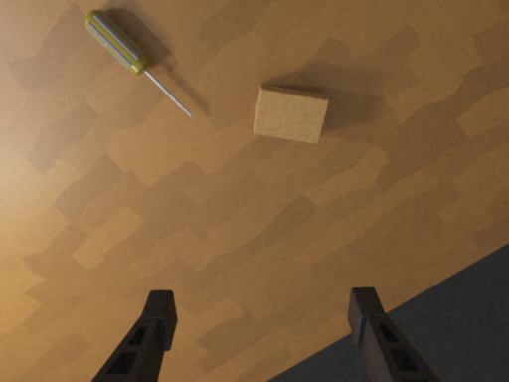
Query: In its own camera frame, must the tool tip rise or drop to point straight at the screwdriver at (122, 47)? Reply in plain English.
Result: To be aimed dead at the screwdriver at (122, 47), I should move in my camera view up.
Query: Tell me how to nudge the arm so it's aiming right at the box at (289, 113). Reply in plain English.
Result: For a straight-on approach to the box at (289, 113), shift the end effector 2.9cm to the right and 1.7cm up.
Query: The box at (289, 113): how far in front of the fingers, along the direction the hand points? Reply in plain English.
Result: The approach depth from the fingertips to the box at (289, 113) is about 23.0cm.
Query: Find the left/right offset of the screwdriver at (122, 47) relative to the tips of the gripper. Reply in plain English.
Result: To line the gripper up with the screwdriver at (122, 47), it needs to move 12.2cm to the left.
Query: Project the fingertip-to-screwdriver at (122, 47) vector onto the approach axis: how long is it? Reply in plain English.
Result: The gripper's remaining advance to be level with the screwdriver at (122, 47) is 24.0cm.
Query: Which way must you shift to be aligned with the spot at pixel (353, 240): left or right? Reply in plain English.
Result: Relative to the gripper, the spot at pixel (353, 240) is on the right.
Query: Would a 14cm advance of the TCP along its approach vector fall short of the spot at pixel (353, 240)? Answer yes or no.
Result: Yes.
Query: From the fingertips, how far forward (along the gripper axis) is the spot at pixel (466, 237)? Reply in plain English.
Result: The fingertips would draw level with the spot at pixel (466, 237) after a forward move of 25.8cm.
